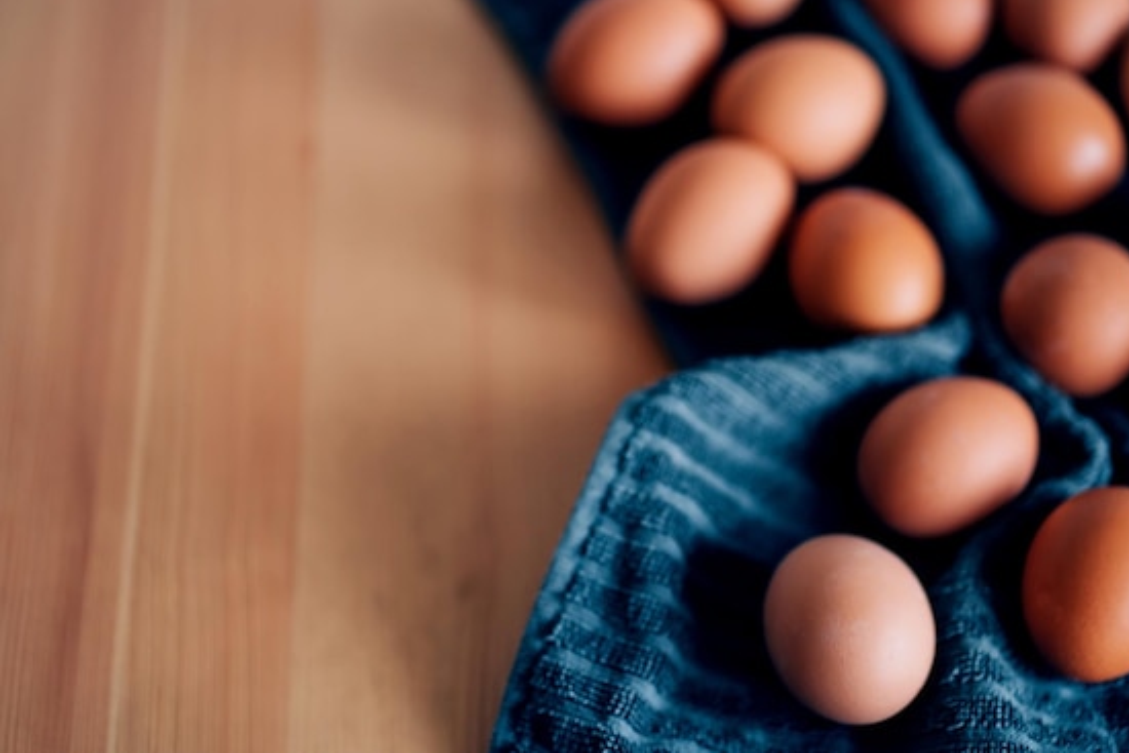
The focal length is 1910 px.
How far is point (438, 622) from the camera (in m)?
0.537
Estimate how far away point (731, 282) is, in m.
0.582
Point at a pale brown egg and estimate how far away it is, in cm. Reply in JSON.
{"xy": [1107, 581], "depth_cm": 49.3}
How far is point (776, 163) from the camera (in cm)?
59.0
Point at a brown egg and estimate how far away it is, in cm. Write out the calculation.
Position in the image: (848, 628)
Opposite edges: (809, 540), (889, 717)
Apparent span = √((889 - 809)² + (717 - 540)²) = 194 px
True span ≈ 5.0 cm
Depth = focal length × true span / apparent span = 1910 × 5.0 / 194 = 49.2 cm
